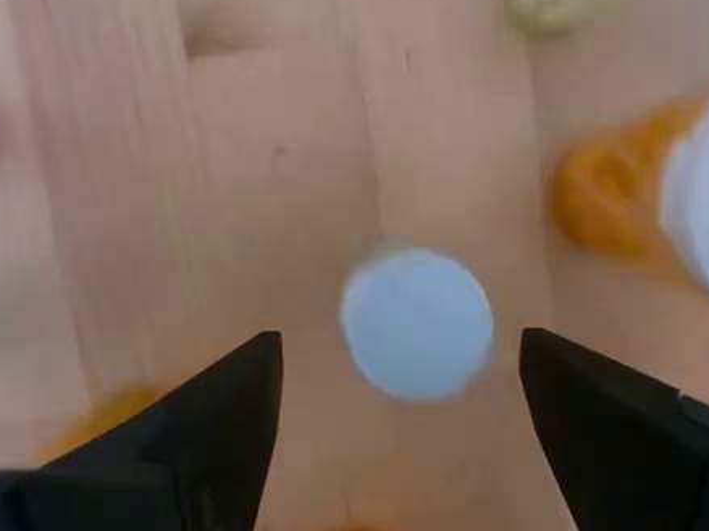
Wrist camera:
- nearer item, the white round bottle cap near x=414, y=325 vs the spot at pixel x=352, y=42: the white round bottle cap near x=414, y=325
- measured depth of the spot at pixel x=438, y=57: 14.2 centimetres
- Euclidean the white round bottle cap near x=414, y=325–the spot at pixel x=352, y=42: 8.9 centimetres
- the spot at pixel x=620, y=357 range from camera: 15.2 centimetres
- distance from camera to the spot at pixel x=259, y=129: 14.4 centimetres
